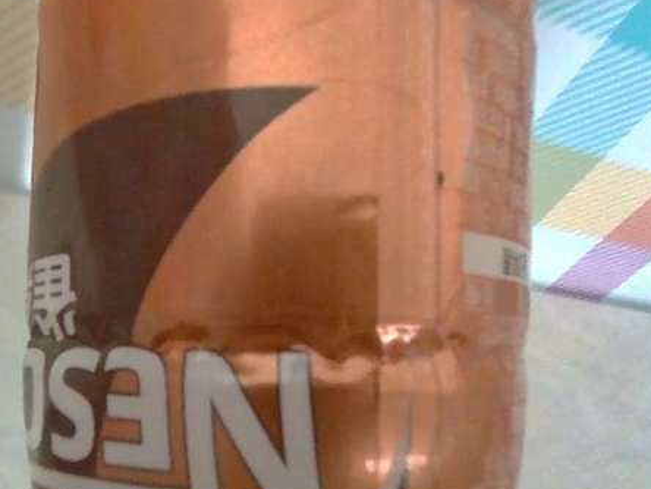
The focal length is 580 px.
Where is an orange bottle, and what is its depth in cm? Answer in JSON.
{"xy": [285, 257], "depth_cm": 5.4}
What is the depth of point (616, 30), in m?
0.404
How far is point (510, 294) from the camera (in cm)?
6.3
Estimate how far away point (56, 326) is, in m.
0.062
